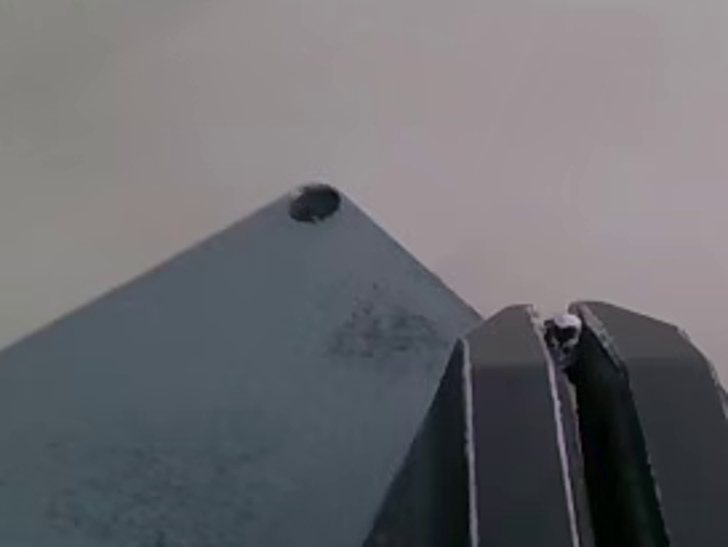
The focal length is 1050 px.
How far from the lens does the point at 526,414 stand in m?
0.072

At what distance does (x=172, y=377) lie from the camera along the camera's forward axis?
129 mm

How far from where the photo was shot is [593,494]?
0.072 meters

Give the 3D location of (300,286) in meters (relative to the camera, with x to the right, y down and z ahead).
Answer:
(-0.008, 0.002, 0.138)

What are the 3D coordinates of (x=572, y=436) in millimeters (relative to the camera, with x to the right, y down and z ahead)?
(14, 11, 70)

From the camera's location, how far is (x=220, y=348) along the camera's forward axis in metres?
0.132

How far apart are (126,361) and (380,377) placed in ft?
0.105

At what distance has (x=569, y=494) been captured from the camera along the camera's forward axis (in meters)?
0.065

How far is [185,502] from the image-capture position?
117 mm

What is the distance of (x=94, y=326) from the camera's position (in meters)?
0.137

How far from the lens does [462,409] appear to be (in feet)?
0.245

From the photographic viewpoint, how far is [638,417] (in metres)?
0.070

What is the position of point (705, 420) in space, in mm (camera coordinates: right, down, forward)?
(24, 10, 70)
